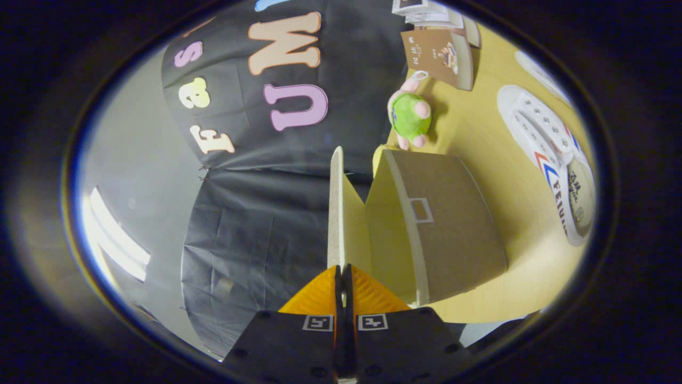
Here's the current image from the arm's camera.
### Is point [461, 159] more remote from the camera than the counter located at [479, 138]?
Yes.

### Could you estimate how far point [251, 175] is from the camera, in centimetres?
That's 102.2 cm.

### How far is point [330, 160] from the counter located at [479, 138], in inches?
Looks like 34.0 in.

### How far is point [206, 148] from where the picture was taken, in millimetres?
It's about 862 mm away.

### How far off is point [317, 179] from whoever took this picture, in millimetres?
It's 1028 mm away.

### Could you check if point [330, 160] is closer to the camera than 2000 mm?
Yes.

